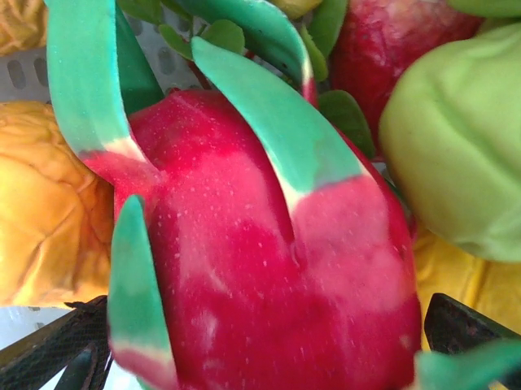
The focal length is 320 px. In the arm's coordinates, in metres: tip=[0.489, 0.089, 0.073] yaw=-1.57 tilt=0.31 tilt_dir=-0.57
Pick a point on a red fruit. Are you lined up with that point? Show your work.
Red fruit: at (270, 309)
Spot straight below the gripper: (270, 311)
Gap right in the image ≈ -0.005 m
Gap up in the image ≈ 0.018 m
Image right, in the arm's axes = (cos(yaw), sin(yaw)) = (cos(-1.57), sin(-1.57)) = (0.001, -1.000)
Image up, in the arm's axes = (-sin(yaw), cos(yaw)) = (1.000, 0.001)
Move = gap right × image right + gap up × image up = -0.005 × (0.001, -1.000) + 0.018 × (1.000, 0.001) = (0.018, 0.005) m
New position = tip + move = (0.489, 0.089) + (0.018, 0.005) = (0.507, 0.094) m
Length of the move = √(0.018² + 0.005²) = 0.019 m
Lined up (within 0.02 m)? 0.019 < 0.02, so yes
